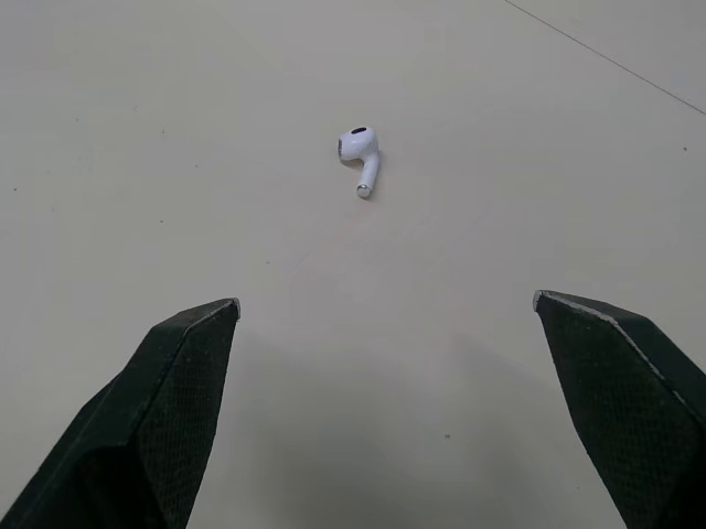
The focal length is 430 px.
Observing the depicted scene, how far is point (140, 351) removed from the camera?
0.069 m

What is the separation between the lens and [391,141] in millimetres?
196

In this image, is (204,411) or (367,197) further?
(367,197)

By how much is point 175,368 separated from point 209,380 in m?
0.016

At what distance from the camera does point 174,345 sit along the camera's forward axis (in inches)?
2.74

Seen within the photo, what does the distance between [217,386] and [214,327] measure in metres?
0.012

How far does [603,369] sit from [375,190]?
12.2 centimetres

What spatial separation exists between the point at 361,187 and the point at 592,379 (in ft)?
0.381

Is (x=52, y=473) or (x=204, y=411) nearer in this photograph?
(x=52, y=473)

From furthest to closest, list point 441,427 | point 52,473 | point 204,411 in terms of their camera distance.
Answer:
point 441,427, point 204,411, point 52,473

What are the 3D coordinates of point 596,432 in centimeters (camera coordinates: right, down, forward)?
(4.4, 3.0, 7.8)

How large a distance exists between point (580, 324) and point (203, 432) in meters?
0.074

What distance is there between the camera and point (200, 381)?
77mm

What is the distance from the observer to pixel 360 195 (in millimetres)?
178

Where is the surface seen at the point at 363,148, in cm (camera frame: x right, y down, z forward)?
(0.3, -4.8, 17.5)

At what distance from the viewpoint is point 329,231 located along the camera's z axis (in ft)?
0.548

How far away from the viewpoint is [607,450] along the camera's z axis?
0.075m

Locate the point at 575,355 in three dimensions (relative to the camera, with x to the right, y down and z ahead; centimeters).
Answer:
(4.4, 1.8, 8.6)

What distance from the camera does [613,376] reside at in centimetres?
7.3

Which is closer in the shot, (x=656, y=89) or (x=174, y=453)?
(x=174, y=453)

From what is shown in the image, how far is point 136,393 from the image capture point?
0.061m

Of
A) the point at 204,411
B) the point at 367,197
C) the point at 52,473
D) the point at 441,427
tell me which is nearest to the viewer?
the point at 52,473
